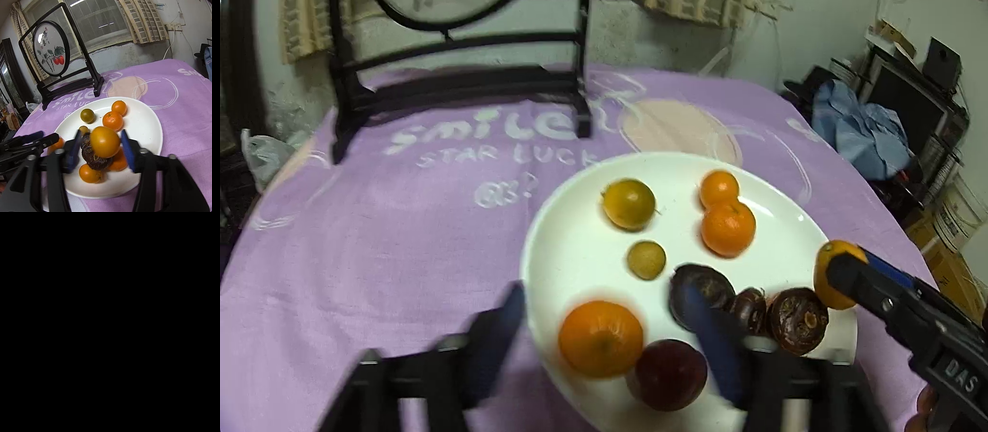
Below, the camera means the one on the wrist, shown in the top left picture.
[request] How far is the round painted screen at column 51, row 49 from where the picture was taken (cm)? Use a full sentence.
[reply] The range from the camera to the round painted screen at column 51, row 49 is 34.7 centimetres.
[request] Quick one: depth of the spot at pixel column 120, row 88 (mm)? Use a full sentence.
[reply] Looking through the camera, the spot at pixel column 120, row 88 is about 360 millimetres away.
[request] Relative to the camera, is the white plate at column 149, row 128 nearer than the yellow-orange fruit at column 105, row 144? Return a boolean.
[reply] false
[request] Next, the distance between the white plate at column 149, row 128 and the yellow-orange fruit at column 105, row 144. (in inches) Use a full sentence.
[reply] Taking depth into account, the white plate at column 149, row 128 and the yellow-orange fruit at column 105, row 144 are 4.7 inches apart.
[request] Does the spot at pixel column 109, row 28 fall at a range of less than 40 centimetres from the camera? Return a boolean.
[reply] false
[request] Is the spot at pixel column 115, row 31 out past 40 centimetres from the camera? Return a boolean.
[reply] true
